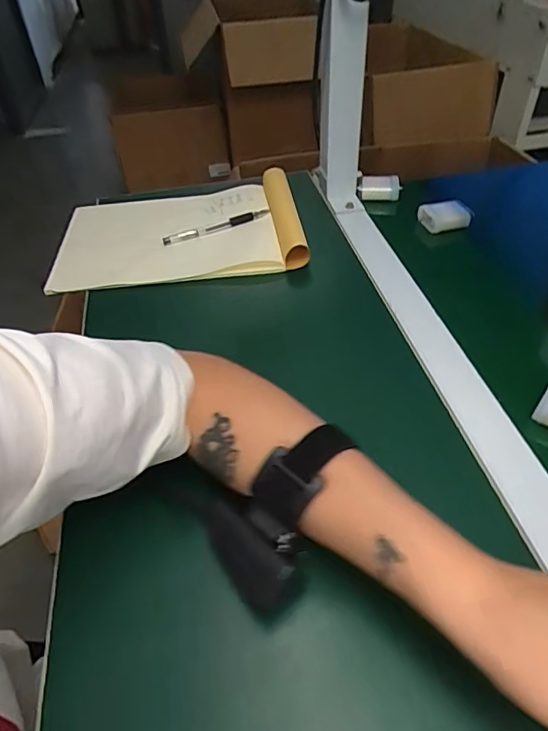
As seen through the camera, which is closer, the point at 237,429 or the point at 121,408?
the point at 121,408

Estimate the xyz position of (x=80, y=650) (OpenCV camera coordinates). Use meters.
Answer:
(-0.121, 0.179, 0.313)

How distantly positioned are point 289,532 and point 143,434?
10.0 cm

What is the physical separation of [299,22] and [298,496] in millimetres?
1503

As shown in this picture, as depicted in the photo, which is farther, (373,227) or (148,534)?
(373,227)

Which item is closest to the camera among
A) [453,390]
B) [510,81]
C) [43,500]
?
[43,500]

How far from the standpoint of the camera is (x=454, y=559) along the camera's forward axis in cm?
23.3

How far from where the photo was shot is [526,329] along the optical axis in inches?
38.56

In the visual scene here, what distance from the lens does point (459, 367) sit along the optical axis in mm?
794

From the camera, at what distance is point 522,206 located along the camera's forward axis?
783mm

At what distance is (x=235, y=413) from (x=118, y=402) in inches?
2.74

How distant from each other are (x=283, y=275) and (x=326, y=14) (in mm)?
284

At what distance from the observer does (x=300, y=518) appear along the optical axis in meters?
0.272

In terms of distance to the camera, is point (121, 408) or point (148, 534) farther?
point (148, 534)

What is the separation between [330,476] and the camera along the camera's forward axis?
10.54 inches

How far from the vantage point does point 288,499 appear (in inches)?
10.91

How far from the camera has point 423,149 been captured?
3.800ft

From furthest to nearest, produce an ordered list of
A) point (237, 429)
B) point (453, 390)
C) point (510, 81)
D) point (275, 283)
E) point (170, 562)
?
point (510, 81) > point (453, 390) > point (275, 283) > point (170, 562) > point (237, 429)

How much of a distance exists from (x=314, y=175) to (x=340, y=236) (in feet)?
0.529

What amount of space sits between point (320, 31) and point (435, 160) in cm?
71.0

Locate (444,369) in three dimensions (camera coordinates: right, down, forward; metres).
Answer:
(0.273, 0.007, 0.799)

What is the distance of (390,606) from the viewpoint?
28.4 centimetres

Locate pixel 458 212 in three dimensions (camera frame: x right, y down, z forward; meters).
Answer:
(0.214, -0.177, 0.579)
